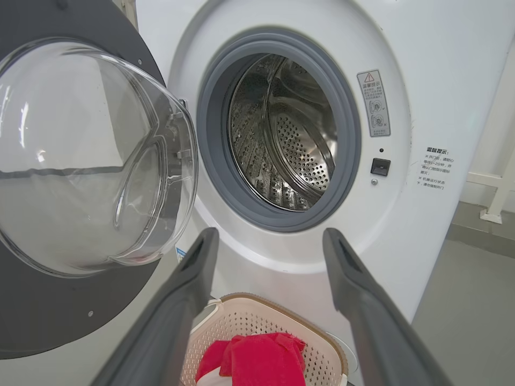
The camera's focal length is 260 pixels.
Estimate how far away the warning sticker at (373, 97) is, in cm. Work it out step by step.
Real size ≈ 8.5 cm
Endpoints: (367, 71), (382, 135)
Apparent size = sqrt((382 - 367)^2 + (135 - 71)^2) = 66 px
Distance from the camera = focal length * real size / apparent size = 260 * 8.5 / 66 = 33.5 cm
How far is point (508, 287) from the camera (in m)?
0.844
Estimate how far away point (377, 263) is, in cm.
40.6
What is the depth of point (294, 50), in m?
0.379
